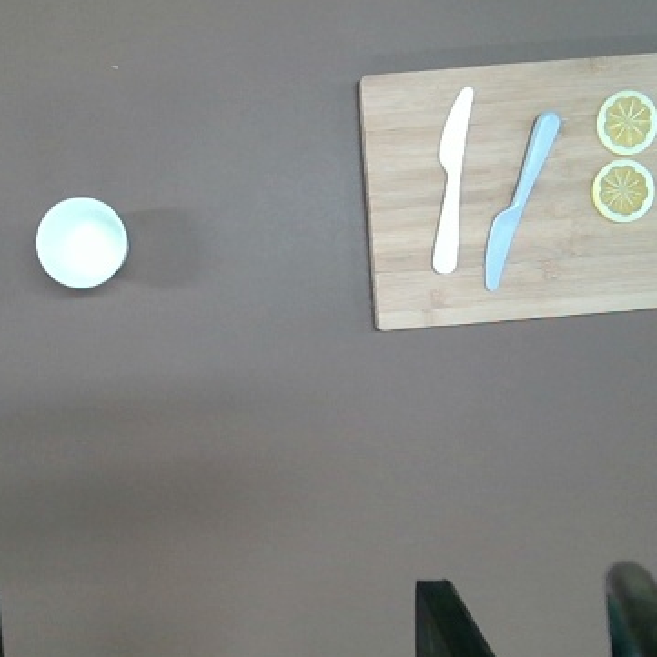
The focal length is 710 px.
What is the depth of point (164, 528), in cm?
69.8
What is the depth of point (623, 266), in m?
0.664
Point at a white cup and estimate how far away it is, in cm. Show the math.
Position in the image: (80, 241)
Endpoints: (49, 274), (113, 210)
Apparent size = sqrt((113 - 49)**2 + (274 - 210)**2) = 91 px
Actual size ~ 7.8 cm
Distance from the camera = focal length * actual size / apparent size = 710 * 7.8 / 91 = 60.9 cm
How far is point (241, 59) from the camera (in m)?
0.664
